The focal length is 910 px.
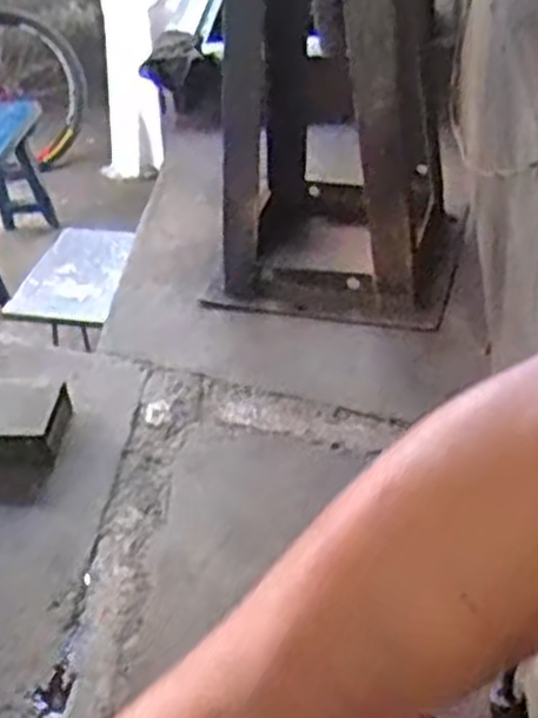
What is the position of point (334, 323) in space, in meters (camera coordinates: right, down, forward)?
(0.112, -0.061, 1.566)

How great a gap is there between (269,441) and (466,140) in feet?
2.151

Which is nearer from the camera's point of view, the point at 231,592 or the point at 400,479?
the point at 400,479

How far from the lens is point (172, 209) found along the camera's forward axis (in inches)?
78.41

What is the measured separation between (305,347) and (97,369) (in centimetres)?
35.3

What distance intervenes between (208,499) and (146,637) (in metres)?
0.229

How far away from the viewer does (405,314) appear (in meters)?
1.597

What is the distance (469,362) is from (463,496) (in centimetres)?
120.3

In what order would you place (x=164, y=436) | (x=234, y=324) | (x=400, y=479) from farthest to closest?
(x=234, y=324), (x=164, y=436), (x=400, y=479)

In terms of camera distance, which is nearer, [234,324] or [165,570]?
[165,570]

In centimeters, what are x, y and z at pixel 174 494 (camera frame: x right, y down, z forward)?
(-13.3, 19.0, 128.4)

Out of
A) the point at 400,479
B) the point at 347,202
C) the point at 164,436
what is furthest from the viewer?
the point at 347,202

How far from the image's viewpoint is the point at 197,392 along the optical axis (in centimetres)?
145.8

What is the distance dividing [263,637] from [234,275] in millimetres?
1389

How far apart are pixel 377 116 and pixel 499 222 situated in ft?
0.886

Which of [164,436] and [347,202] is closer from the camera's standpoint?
[164,436]

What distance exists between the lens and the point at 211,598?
1.151 meters

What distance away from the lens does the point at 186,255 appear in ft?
5.609

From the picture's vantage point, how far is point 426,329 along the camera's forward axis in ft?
5.248

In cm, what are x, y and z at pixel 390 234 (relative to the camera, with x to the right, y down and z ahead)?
(20.2, -20.8, 152.8)

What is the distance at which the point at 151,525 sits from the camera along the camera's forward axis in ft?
4.108

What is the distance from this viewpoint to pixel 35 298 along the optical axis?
7.622 ft

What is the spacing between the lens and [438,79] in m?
1.512
